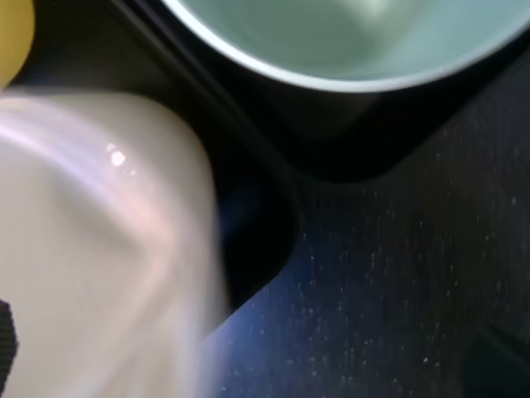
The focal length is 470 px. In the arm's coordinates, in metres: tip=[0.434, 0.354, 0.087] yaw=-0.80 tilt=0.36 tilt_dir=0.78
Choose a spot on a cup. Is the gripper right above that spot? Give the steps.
Cup: at (354, 3)
Going straight down, the gripper lands at: (240, 245)
Offset right in the picture ≈ 0.033 m
Offset up in the picture ≈ 0.082 m
Picture right, in the arm's axes = (cos(yaw), sin(yaw)) = (cos(-0.80), sin(-0.80)) = (0.697, -0.717)
Picture up, in the arm's axes = (-sin(yaw), cos(yaw)) = (0.717, 0.697)
Move = offset right × picture right + offset up × picture up = 0.033 × (0.697, -0.717) + 0.082 × (0.717, 0.697) = (0.082, 0.033) m
Target = tip + move = (0.434, 0.354) + (0.082, 0.033) = (0.516, 0.387) m
Distance to move = √(0.082² + 0.033²) = 0.088 m
Lined up (within 0.02 m)? 0.088 ≥ 0.02, so no
